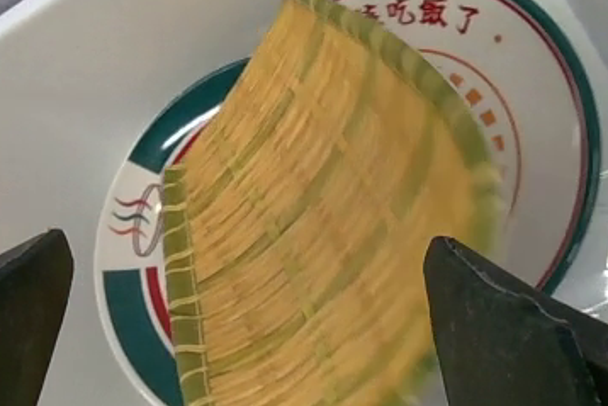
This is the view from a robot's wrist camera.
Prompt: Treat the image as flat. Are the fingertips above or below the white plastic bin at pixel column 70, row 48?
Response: below

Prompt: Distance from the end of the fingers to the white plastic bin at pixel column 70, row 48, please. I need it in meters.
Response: 0.243 m

